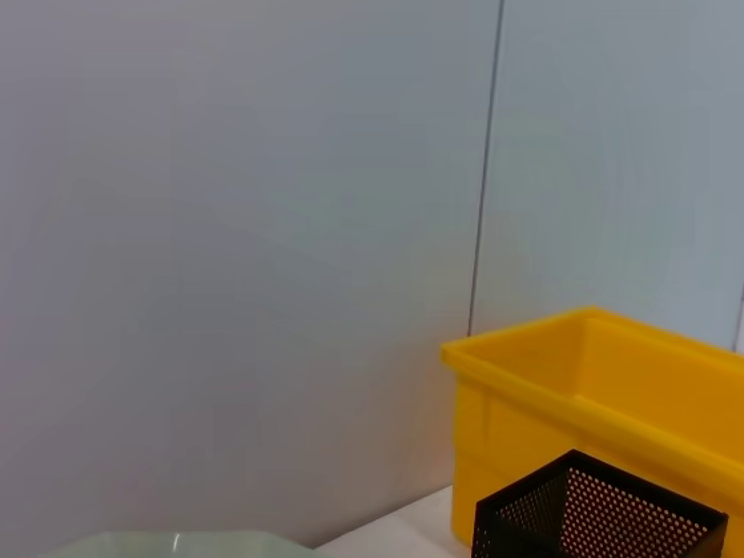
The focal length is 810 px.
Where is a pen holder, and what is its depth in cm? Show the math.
Position in the image: (599, 521)
Edges: (475, 512), (719, 512)
Size in pixels = 719 - 475 = 244 px
Actual size ≈ 9.9 cm
Distance from the camera = focal length × actual size / size in pixels = 810 × 9.9 / 244 = 32.9 cm
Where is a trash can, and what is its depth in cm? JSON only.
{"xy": [664, 389], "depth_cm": 51.1}
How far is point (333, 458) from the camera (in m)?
0.461
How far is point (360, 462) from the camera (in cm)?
47.7
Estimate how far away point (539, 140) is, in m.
0.523
